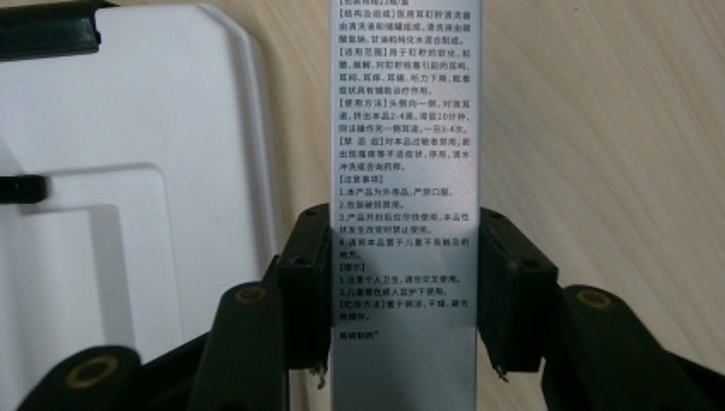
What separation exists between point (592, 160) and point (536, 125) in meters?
0.032

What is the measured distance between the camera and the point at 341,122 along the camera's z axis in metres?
0.074

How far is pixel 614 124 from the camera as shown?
17.4 centimetres

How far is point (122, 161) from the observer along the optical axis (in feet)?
0.478

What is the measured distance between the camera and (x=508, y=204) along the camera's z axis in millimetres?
176

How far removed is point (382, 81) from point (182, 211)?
0.108 metres

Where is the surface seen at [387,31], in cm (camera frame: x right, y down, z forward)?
(0.5, -3.4, 7.4)

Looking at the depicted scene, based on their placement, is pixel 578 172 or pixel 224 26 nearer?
pixel 224 26

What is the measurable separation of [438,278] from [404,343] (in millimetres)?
15

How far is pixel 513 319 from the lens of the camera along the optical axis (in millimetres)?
68

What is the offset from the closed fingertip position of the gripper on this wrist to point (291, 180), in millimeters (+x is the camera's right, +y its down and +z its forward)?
(-42, -18, 62)

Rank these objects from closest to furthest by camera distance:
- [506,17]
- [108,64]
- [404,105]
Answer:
[404,105] → [108,64] → [506,17]

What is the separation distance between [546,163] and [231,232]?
0.145 m

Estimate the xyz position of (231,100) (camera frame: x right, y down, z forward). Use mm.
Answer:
(-51, -41, 144)

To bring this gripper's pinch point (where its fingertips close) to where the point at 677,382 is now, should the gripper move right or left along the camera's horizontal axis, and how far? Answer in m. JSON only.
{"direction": "right", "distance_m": 0.031}

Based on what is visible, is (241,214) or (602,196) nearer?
(241,214)

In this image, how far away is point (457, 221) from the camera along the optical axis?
0.245 feet

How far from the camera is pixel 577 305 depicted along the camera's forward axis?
0.063 metres

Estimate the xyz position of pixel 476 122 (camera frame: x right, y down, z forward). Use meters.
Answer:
(0.023, -0.017, 0.076)

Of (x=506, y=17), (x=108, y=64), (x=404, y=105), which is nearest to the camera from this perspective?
(x=404, y=105)

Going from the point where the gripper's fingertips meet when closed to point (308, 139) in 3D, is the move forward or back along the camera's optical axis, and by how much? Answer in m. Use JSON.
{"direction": "forward", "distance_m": 0.061}

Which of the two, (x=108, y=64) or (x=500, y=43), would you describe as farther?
(x=500, y=43)

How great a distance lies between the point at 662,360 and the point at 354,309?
1.95 inches

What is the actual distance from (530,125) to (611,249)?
0.071 metres

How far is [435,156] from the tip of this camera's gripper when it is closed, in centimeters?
4.2

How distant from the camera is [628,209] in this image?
0.176 meters

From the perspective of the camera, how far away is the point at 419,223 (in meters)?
0.074
